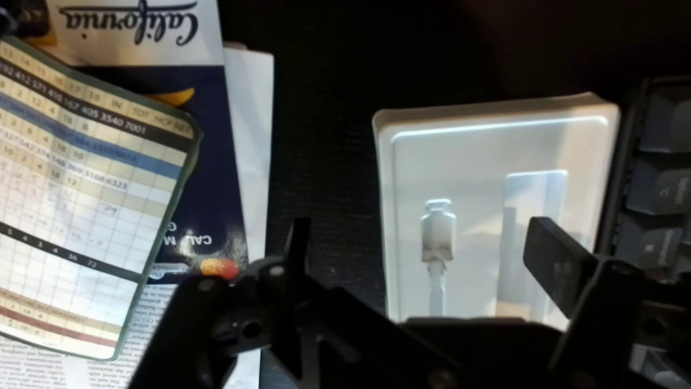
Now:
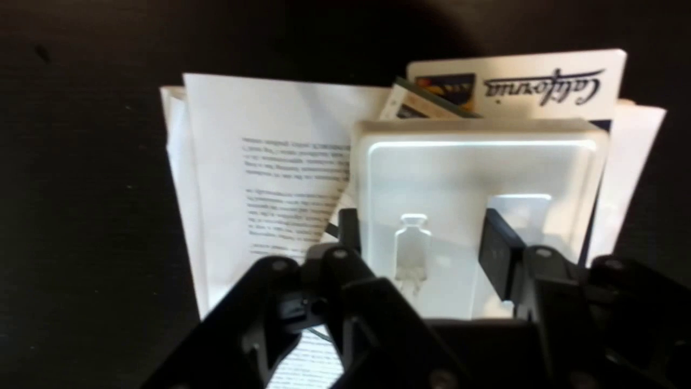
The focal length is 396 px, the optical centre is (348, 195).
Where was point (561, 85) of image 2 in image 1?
[153, 19]
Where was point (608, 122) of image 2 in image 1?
[220, 69]
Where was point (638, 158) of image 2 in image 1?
[267, 112]
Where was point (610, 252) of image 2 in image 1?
[269, 220]
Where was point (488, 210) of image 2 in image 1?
moved
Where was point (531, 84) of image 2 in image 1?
[117, 16]
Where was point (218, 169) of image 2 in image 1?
out of view
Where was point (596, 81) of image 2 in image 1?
[192, 17]
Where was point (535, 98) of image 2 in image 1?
[127, 33]
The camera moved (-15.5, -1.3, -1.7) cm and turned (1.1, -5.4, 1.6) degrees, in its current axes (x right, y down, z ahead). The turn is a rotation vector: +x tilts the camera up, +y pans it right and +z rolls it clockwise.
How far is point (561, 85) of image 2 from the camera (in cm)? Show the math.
In image 1: (153, 19)
Lens distortion: small
Corrected for the turn = (153, 19) rotated by (-1.1, 5.4, -1.6) degrees = (194, 40)
Parallax in x = 194 - 561 = -367 px
Pixels from centre = 194 - 348 = -154 px
Depth = (focal length × move right - pixels from centre × move ahead) / parallax = (396 × (-15.5) - (-154) × (-1.7)) / (-367) = (-6138 - 261.8) / (-367) = -6399.8 / (-367) = 17.4 cm
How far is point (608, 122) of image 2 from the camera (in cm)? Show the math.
In image 1: (220, 69)
Lens distortion: small
Corrected for the turn = (220, 69) rotated by (-1.1, 5.4, -1.6) degrees = (258, 83)
Parallax in x = 258 - 608 = -350 px
Pixels from centre = 258 - 348 = -90 px
Depth = (focal length × move right - pixels from centre × move ahead) / parallax = (396 × (-15.5) - (-90) × (-1.7)) / (-350) = (-6138 - 153) / (-350) = -6291 / (-350) = 18.0 cm
